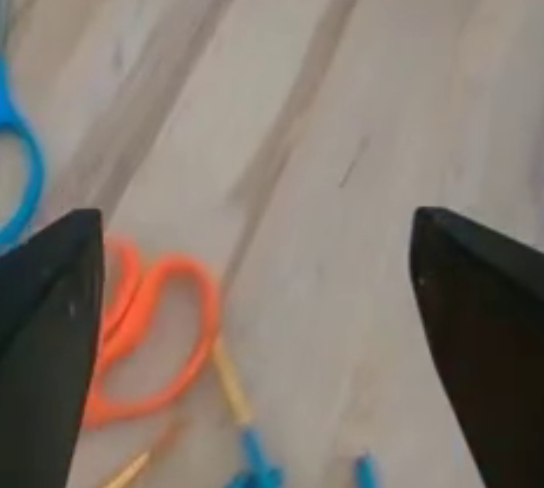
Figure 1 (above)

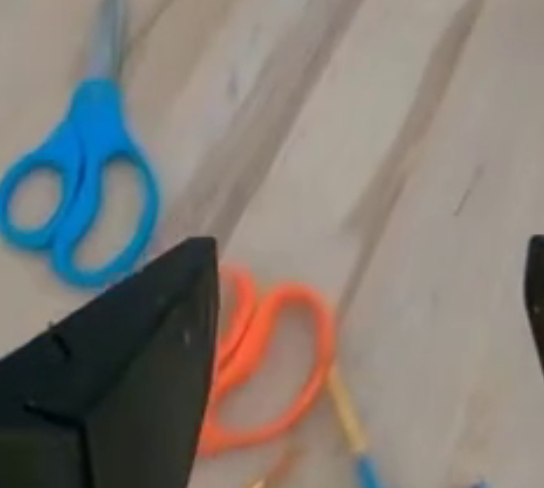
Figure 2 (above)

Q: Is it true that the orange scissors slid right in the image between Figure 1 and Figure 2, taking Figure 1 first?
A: Yes.
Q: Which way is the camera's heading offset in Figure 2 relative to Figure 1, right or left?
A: Left.
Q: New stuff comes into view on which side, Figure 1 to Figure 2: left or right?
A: Left.
